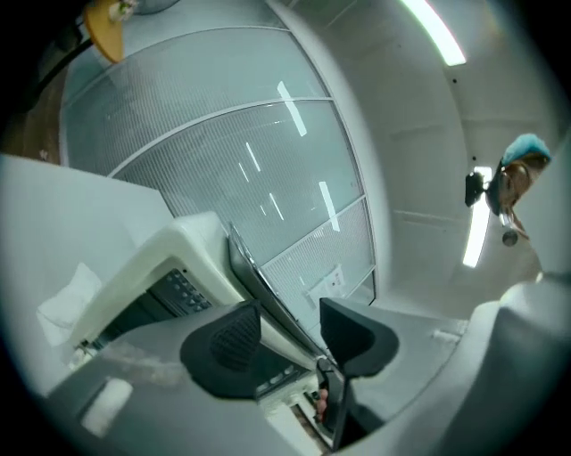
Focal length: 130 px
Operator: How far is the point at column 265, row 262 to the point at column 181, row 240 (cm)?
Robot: Approximately 92.4 centimeters.
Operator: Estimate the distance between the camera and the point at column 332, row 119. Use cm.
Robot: Close to 104.4 centimeters.
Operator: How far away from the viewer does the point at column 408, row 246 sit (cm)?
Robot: 186.6 centimeters or so.
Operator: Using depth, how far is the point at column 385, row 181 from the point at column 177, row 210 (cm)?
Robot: Somewhere around 228.7 centimeters.
